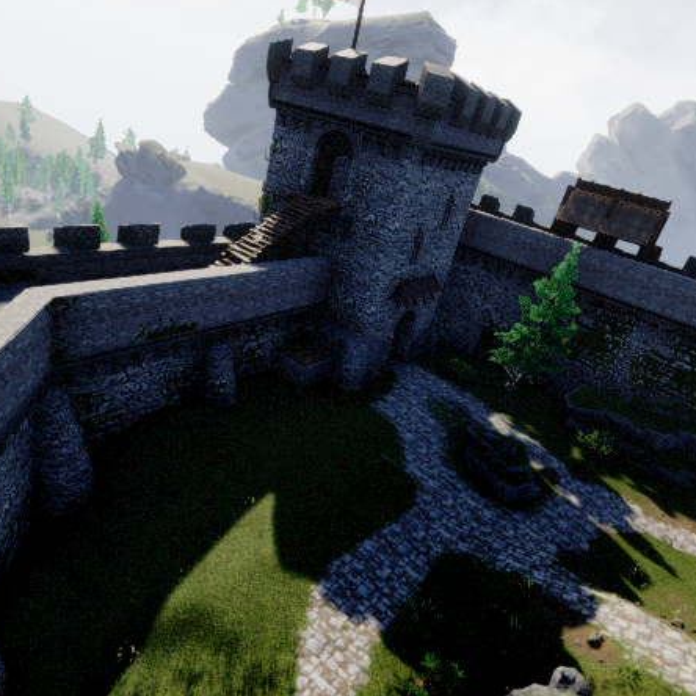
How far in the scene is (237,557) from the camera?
57.5 feet

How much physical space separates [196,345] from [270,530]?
391 inches

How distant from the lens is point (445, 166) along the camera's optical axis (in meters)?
29.2

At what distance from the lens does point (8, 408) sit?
47.0ft

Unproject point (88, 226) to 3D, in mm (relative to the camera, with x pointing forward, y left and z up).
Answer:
(21355, 11137, 5175)

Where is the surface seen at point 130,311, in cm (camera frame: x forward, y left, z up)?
(1964, 862, 144)

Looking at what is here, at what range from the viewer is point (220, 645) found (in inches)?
589

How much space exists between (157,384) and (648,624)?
826 inches

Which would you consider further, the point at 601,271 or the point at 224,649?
the point at 601,271

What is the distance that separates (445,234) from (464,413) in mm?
11679

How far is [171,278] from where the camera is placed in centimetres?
2107

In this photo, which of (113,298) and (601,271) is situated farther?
(601,271)

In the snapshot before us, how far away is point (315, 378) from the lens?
98.5 feet

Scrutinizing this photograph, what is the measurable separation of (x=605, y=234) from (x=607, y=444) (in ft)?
45.3

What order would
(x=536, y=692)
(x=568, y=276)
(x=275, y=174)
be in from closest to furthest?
1. (x=536, y=692)
2. (x=568, y=276)
3. (x=275, y=174)

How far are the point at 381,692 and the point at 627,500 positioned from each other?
1878 centimetres

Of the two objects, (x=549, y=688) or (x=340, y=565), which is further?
(x=340, y=565)

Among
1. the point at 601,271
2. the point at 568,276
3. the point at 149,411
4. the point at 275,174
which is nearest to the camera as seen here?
the point at 149,411

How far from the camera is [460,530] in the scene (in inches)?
817

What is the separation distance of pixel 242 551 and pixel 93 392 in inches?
356

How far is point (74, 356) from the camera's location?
1841 centimetres

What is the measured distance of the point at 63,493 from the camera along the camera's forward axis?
18.9 metres

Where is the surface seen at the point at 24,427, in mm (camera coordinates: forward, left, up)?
(16990, 11313, -2772)
